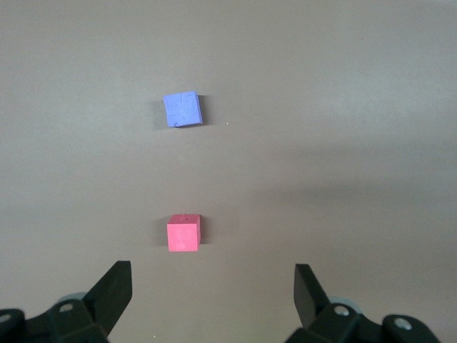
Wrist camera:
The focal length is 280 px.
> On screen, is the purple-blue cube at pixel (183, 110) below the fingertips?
No
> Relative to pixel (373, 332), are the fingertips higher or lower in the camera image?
Higher
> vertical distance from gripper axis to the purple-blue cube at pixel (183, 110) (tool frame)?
15.0cm up
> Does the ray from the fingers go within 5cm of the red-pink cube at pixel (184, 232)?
No
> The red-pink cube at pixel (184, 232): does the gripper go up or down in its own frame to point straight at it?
Down
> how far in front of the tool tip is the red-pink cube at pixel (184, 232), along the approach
Roughly 38.9cm
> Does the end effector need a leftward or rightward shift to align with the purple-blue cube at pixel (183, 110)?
Left
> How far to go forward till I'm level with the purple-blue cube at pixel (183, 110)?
Roughly 36.6cm
